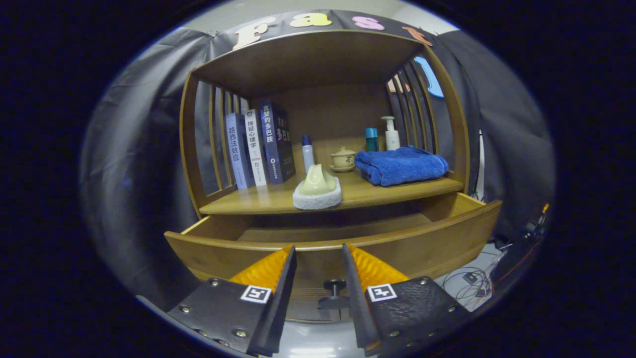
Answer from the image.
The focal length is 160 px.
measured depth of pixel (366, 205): 24.7 cm
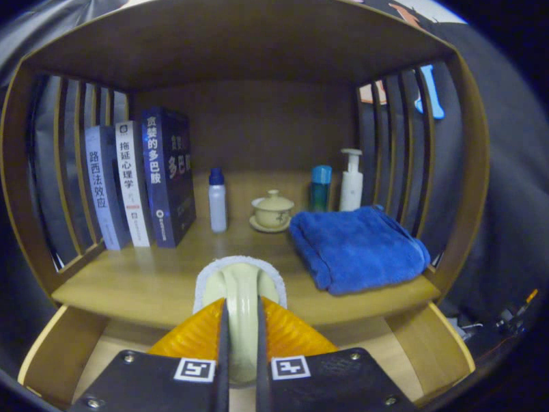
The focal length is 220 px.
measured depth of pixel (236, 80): 43.4 cm
